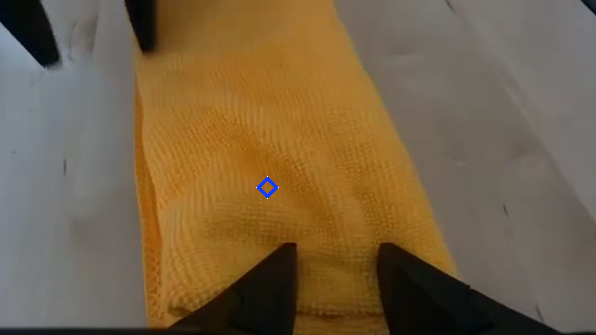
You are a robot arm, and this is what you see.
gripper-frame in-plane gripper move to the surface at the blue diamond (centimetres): 2.5 to the left; 1.9 up
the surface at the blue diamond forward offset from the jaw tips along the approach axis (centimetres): 1.5
